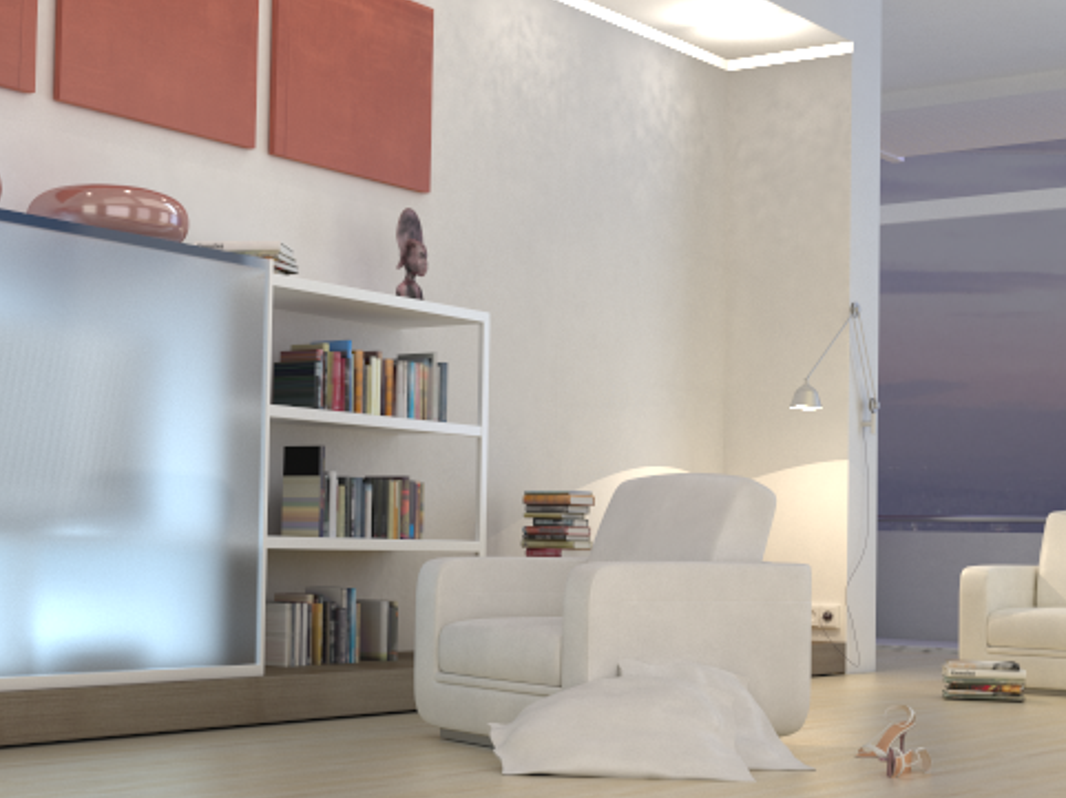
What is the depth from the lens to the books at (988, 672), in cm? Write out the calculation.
Edge pixels: (942, 669), (1023, 671)
Actual size across the line of sight ≈ 34.9 cm
Size in the image = √((1023 - 942)² + (671 - 669)²) = 81 px
Focal length ≈ 1960 px
Distance from the camera = focal length × actual size / size in the image = 1960 × 34.9 / 81 = 844.5 cm
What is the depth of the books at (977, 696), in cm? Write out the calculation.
Edge pixels: (942, 694), (1024, 696)
Actual size across the line of sight ≈ 35.3 cm
Size in the image = √((1024 - 942)² + (696 - 694)²) = 82 px
Distance from the camera = focal length × actual size / size in the image = 1960 × 35.3 / 82 = 843.8 cm
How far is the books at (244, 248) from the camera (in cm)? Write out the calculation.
Edge pixels: (195, 246), (289, 246)
Actual size across the line of sight ≈ 34.3 cm
Size in the image = 289 - 195 = 94 px
Distance from the camera = focal length × actual size / size in the image = 1960 × 34.3 / 94 = 715.2 cm
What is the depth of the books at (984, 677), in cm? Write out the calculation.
Edge pixels: (943, 677), (1025, 677)
Actual size across the line of sight ≈ 35.2 cm
Size in the image = 1025 - 943 = 82 px
Distance from the camera = focal length × actual size / size in the image = 1960 × 35.2 / 82 = 841.4 cm
